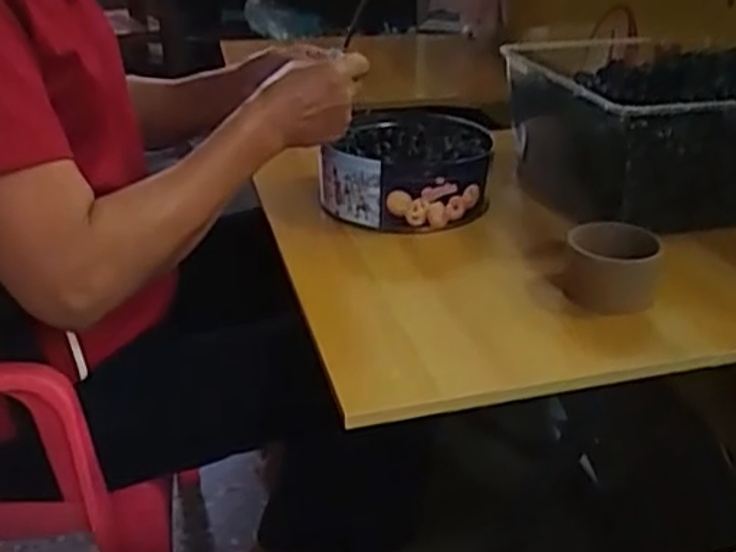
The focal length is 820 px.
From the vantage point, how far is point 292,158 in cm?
101.5

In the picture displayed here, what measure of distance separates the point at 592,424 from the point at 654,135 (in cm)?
47.5

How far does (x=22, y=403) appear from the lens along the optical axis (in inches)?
29.86

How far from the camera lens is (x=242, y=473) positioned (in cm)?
140.4

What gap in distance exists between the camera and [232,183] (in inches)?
29.40

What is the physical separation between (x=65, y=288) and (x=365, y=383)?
0.793ft

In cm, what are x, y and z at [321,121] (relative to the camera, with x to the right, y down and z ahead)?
(-4.7, -15.7, 83.1)

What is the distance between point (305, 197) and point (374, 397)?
489 mm

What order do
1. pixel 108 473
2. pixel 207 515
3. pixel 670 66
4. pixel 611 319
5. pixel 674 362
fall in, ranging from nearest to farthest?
1. pixel 674 362
2. pixel 611 319
3. pixel 108 473
4. pixel 670 66
5. pixel 207 515

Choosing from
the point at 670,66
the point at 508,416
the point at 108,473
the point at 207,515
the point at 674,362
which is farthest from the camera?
the point at 207,515

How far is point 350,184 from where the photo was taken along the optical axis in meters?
0.884

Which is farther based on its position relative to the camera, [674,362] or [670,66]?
[670,66]

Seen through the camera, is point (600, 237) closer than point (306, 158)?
Yes

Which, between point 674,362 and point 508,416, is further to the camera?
point 508,416

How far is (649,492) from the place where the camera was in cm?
113.1

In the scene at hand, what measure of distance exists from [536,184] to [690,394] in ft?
1.134

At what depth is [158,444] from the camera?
816 millimetres

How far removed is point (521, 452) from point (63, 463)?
2.129ft

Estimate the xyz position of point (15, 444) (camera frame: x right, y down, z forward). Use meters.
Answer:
(-0.338, 0.162, 0.791)

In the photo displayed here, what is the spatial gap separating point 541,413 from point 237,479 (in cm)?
56.0

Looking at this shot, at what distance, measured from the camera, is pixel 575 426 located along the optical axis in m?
1.140

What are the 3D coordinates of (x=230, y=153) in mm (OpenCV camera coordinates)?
(-123, -110, 738)

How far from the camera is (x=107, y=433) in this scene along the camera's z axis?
0.815m
